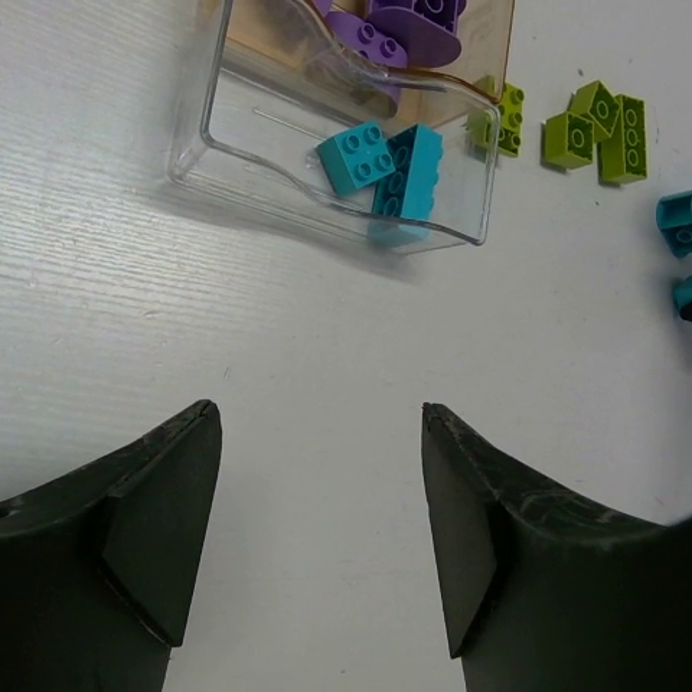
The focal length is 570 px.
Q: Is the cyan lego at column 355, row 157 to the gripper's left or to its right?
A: Right
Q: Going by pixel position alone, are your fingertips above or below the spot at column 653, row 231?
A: Below
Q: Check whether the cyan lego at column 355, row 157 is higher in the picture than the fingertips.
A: Yes
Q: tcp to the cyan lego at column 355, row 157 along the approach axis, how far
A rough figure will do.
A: 20 cm
